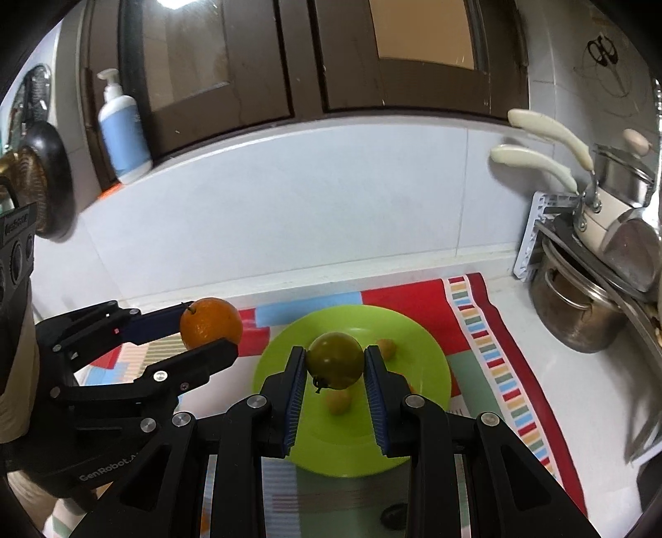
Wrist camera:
the spot at pixel (488, 309) distance from lens (centimetres): 32.4
lens-to-spot at pixel (429, 257) distance (centimetres): 36.0
the spot at pixel (176, 349) vs the spot at pixel (313, 396) depth delta (centimetres): 6.9
farthest of the spot at pixel (518, 127) and the spot at pixel (182, 241): spot at pixel (182, 241)
camera depth of the spot at pixel (552, 295) (centimetres): 25.9
Distance (the spot at pixel (518, 127), the spot at pixel (488, 309)) (centimetres): 25.4
